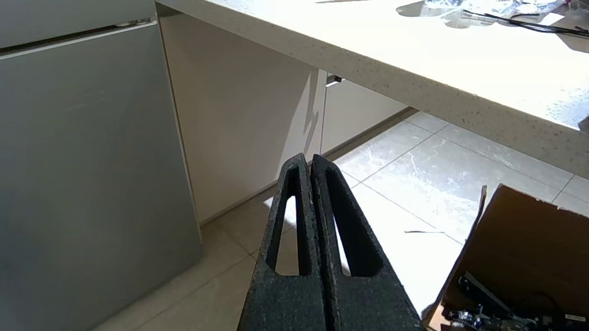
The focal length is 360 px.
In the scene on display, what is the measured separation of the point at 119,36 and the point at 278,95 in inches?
22.58

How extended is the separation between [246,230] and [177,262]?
11.04 inches

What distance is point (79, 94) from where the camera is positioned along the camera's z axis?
684mm

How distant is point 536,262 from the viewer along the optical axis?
962 millimetres

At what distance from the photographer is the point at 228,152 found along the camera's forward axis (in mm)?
1148

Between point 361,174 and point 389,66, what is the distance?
1.158 m

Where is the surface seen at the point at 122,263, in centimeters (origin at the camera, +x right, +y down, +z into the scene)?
(-46.7, 26.5, 95.1)

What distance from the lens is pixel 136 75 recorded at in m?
0.749

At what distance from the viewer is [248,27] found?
57.0 cm

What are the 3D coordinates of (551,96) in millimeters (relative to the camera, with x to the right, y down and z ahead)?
(264, -71, 382)

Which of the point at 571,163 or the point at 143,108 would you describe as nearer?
the point at 571,163

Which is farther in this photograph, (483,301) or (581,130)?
(483,301)

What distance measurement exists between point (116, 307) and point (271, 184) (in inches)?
26.01

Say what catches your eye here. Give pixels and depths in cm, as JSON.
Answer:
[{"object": "tiled floor", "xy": [411, 177], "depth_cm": 155.5}]

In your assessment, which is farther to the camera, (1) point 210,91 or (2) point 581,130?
(1) point 210,91

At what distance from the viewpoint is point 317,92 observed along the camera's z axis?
1316 millimetres

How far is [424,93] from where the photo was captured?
0.419 meters

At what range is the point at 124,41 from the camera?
27.45 inches
